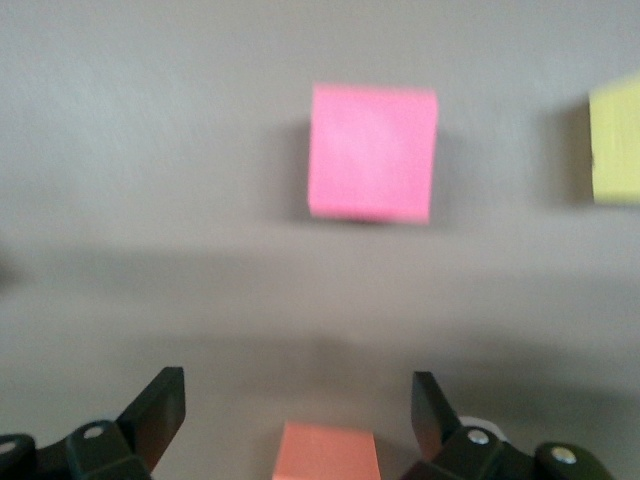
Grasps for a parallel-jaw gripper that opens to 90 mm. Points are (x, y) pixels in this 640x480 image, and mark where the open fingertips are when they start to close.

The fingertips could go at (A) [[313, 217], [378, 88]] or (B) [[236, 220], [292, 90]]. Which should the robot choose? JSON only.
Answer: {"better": "A", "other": "slips"}

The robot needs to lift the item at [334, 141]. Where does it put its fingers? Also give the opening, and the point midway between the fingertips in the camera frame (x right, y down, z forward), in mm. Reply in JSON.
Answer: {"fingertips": [[296, 158], [441, 163]], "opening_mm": 80, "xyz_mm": [25, -46, 214]}

